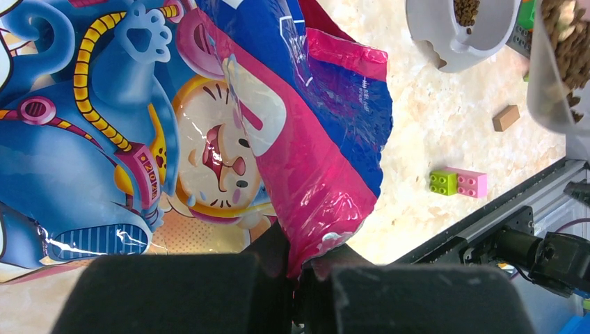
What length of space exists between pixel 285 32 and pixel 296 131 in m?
0.03

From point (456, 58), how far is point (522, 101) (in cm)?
23.2

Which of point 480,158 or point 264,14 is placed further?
point 480,158

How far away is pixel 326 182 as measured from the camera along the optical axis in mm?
90

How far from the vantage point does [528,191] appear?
58.8cm

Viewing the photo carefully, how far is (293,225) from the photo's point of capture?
0.09 metres

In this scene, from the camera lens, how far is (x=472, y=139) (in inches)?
19.21

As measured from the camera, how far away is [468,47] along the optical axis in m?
0.38

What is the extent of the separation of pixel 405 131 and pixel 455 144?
109mm

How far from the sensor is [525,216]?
1.879ft

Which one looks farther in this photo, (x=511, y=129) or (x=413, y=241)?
(x=511, y=129)

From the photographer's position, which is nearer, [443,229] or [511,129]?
[443,229]

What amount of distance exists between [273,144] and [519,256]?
56.8 centimetres

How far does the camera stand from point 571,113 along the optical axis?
0.700 feet

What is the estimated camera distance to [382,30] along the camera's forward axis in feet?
1.25

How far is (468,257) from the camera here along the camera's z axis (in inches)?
20.33

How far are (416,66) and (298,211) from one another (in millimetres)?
394

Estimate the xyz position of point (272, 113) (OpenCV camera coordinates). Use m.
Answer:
(-0.008, -0.017, 0.093)

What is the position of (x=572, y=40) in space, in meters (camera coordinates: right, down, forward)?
(0.177, -0.082, 0.193)

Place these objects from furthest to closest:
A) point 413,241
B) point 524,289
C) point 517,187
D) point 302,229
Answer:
point 524,289 > point 517,187 > point 413,241 > point 302,229

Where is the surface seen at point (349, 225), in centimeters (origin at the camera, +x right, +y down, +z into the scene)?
(1.5, 1.8, 9.1)

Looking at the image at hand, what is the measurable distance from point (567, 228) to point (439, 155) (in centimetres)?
46.2

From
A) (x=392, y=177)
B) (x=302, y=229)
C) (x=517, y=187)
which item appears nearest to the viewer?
(x=302, y=229)
